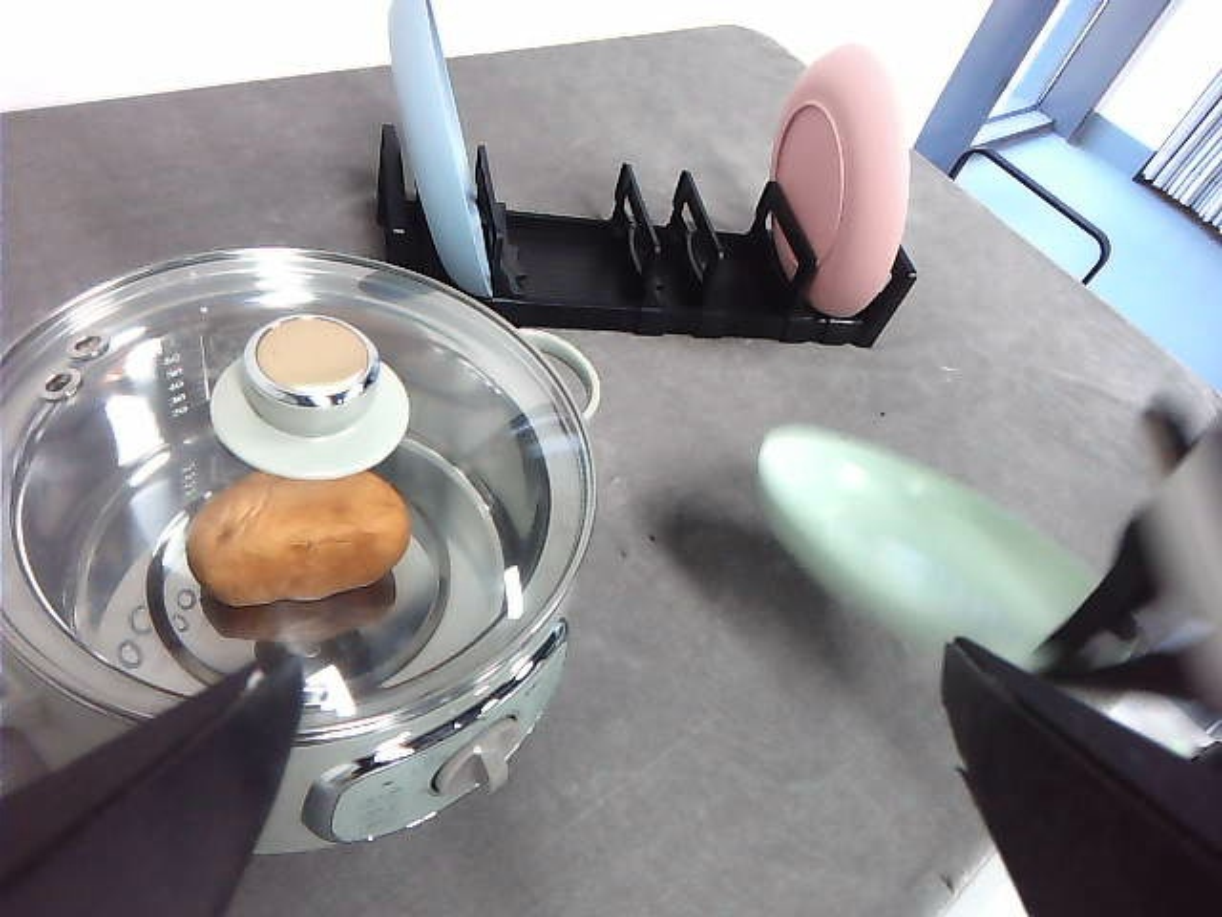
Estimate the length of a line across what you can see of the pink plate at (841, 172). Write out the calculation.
True span ≈ 19.6 cm
Edges: (840, 46), (840, 316)
Apparent span = 316 - 46 = 270 px
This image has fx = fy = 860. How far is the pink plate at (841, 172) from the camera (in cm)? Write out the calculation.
Distance = focal length × true span / apparent span = 860 × 19.6 / 270 = 62.4 cm
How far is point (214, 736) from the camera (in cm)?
9.1
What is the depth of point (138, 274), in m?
0.371
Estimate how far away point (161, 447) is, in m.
0.399
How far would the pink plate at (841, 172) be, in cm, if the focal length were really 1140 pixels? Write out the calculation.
Distance = focal length × true span / apparent span = 1140 × 19.6 / 270 = 82.8 cm
